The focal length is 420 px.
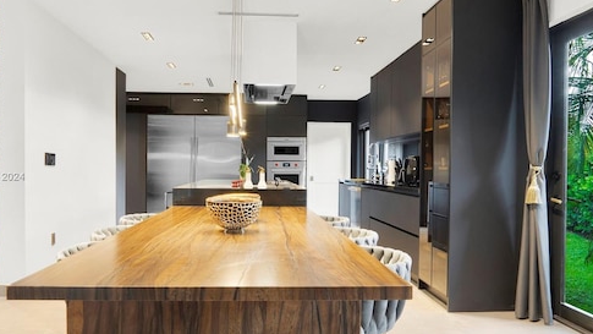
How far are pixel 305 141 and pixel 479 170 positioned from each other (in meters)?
4.51

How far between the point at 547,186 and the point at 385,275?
2676mm

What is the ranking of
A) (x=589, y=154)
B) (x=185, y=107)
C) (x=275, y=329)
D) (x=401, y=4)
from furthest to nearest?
(x=185, y=107)
(x=401, y=4)
(x=589, y=154)
(x=275, y=329)

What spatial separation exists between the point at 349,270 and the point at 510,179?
2.59 meters

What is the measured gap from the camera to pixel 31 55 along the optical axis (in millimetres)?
3495

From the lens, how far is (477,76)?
339 centimetres

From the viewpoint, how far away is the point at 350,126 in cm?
839

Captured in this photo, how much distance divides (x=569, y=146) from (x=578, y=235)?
641 mm

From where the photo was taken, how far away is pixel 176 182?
7.47 metres

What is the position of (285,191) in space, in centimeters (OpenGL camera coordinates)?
(-10, -21, -353)

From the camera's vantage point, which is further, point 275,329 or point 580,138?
point 580,138

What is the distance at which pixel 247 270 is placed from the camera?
1222 mm

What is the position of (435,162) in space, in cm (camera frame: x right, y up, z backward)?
(117, 4, -371)

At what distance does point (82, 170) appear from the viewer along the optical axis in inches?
184

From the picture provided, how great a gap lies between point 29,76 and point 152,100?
406 centimetres

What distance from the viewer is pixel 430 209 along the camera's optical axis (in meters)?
3.78

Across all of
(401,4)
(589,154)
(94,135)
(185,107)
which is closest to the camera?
(589,154)

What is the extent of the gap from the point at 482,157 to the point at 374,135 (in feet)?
9.96

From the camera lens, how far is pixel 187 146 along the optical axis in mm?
7494

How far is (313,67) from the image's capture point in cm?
575

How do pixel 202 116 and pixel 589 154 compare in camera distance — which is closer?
pixel 589 154

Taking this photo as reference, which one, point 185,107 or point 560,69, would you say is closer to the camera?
point 560,69

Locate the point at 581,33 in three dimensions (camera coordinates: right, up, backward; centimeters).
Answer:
(197, 92, -316)
